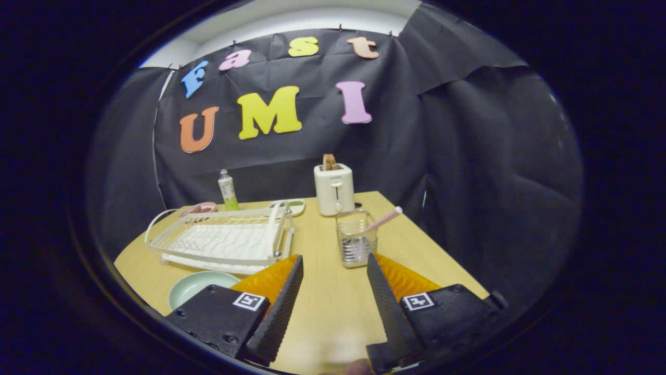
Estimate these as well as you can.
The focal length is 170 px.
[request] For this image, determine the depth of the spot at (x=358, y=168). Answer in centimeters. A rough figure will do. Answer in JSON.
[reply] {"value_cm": 87}
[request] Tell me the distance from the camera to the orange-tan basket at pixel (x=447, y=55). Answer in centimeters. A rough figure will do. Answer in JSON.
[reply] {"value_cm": null}
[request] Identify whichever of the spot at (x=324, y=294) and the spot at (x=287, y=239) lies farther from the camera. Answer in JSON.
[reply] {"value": "spot at (x=287, y=239)"}
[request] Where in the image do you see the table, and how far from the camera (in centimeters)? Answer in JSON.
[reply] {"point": [333, 312], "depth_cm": 19}
